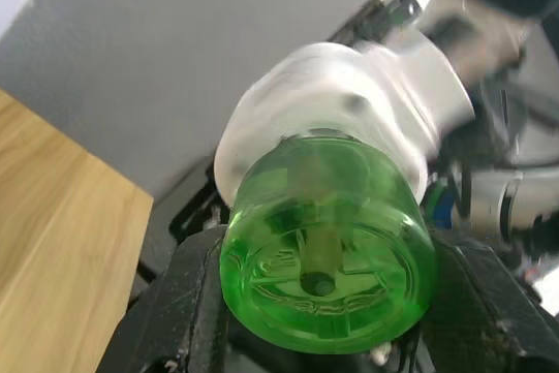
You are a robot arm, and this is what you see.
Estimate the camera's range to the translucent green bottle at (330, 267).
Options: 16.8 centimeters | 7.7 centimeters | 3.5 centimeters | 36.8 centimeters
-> 7.7 centimeters
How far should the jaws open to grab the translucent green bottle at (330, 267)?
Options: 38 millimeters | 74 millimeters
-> 38 millimeters
